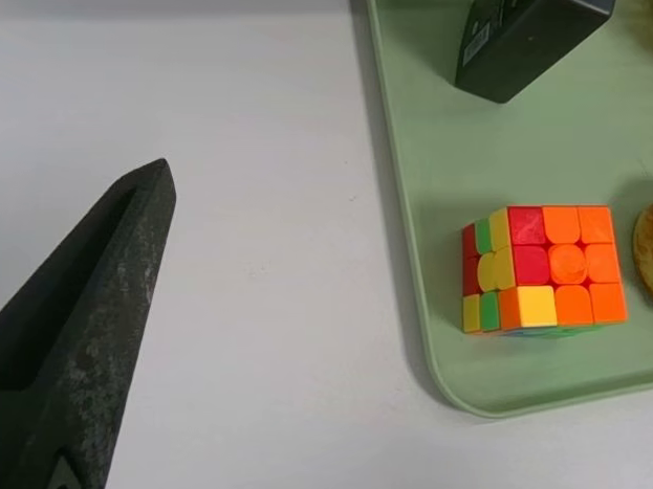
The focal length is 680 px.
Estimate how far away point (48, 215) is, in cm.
30.7
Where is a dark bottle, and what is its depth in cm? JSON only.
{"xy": [541, 8], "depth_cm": 29.7}
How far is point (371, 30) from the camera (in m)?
0.37
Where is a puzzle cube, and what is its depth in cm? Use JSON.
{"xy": [541, 249], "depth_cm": 30.4}
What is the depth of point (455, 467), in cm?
32.5
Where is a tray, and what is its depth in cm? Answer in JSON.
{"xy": [634, 113], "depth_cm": 41.0}
